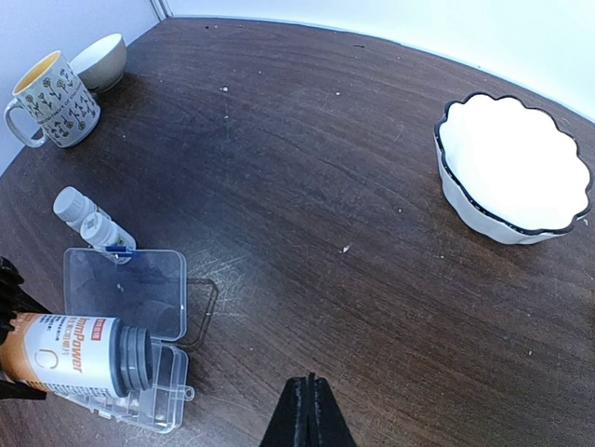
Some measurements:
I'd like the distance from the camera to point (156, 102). around 37.1 centimetres
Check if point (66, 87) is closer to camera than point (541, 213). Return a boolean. false
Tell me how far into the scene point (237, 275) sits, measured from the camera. around 23.4 centimetres
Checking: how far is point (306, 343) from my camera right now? around 20.2 centimetres
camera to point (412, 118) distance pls around 28.7 centimetres
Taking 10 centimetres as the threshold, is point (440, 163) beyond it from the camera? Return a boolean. true
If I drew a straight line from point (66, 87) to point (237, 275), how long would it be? around 34.3 centimetres
